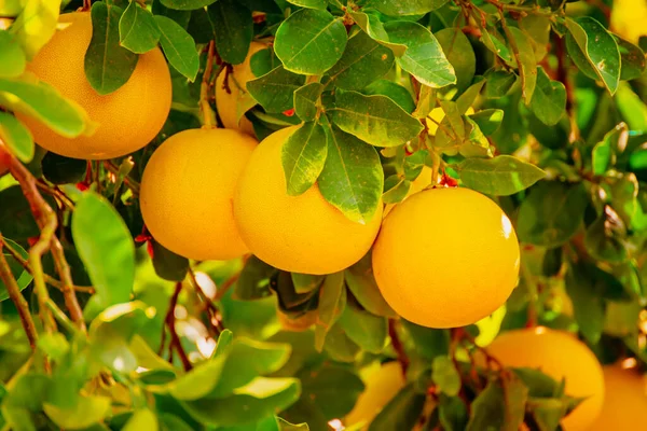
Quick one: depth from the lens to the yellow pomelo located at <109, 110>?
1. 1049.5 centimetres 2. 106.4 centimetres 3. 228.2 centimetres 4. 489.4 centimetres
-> 2
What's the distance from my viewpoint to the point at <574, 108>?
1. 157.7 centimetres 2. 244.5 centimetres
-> 1
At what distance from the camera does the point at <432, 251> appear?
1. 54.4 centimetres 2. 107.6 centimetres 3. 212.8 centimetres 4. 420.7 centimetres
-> 2
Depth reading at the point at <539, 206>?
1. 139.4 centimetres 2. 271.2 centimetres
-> 1
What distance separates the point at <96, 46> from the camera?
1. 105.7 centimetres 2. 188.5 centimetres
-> 1
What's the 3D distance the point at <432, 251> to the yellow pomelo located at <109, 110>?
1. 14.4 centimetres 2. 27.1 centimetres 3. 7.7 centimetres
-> 2
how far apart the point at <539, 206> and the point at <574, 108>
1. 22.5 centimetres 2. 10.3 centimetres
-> 1
